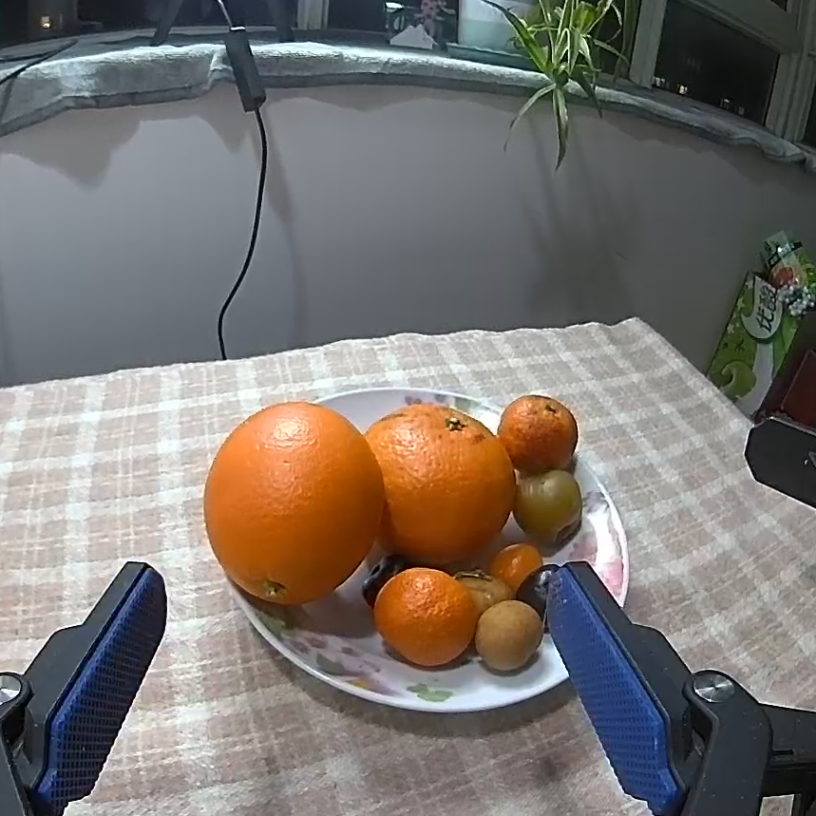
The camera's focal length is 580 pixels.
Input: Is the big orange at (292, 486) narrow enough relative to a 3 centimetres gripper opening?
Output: Nope
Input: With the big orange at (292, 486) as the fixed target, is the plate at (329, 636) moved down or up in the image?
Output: up
